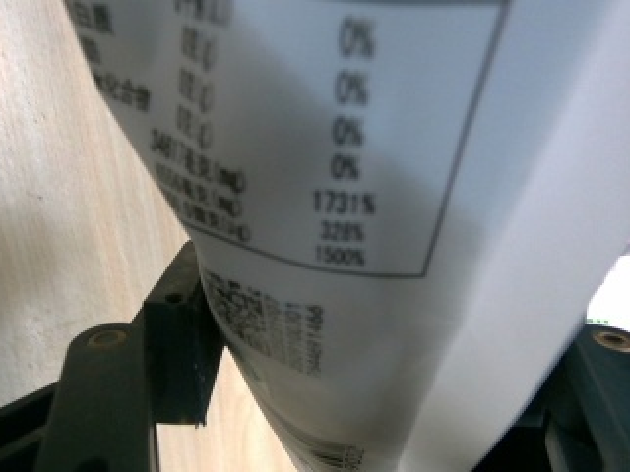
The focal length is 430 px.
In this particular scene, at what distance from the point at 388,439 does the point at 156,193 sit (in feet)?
0.463

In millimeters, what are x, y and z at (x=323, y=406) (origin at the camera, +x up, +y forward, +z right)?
(-29, 73, 1)

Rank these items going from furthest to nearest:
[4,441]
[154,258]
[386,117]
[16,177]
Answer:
[154,258] > [16,177] > [4,441] > [386,117]

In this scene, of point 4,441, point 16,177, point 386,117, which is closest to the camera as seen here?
point 386,117

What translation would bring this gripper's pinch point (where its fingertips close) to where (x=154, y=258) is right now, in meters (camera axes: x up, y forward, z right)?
(-0.003, 0.065, -0.072)

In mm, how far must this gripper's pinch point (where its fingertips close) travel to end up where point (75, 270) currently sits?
96

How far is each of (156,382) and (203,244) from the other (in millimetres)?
33

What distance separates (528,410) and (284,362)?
4.3 cm

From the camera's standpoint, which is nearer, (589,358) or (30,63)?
(589,358)

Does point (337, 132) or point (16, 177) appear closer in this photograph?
point (337, 132)

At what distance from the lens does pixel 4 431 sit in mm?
64

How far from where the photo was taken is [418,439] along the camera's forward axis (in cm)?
7.7

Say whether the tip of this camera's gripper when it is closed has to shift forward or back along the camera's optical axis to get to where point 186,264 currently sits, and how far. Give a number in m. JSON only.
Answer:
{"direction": "back", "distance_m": 0.021}

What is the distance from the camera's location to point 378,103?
0.137 feet

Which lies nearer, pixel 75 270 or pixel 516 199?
pixel 516 199

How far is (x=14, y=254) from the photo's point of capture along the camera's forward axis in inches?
5.12

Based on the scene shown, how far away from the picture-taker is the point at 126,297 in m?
0.166

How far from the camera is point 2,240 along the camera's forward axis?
12.7 centimetres

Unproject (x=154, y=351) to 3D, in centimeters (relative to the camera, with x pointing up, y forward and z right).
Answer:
(-2.1, 7.6, -2.9)

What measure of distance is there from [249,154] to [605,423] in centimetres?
5.8

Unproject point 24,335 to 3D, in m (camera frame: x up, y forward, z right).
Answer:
(-0.032, 0.132, -0.093)

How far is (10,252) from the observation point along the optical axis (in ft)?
0.424

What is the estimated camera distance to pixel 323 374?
6.8 centimetres

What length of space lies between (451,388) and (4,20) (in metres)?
0.162

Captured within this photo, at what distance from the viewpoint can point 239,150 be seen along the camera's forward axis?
0.047m

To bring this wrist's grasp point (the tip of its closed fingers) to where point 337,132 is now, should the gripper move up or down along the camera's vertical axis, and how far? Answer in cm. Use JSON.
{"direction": "up", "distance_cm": 1.7}

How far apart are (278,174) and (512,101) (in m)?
0.024
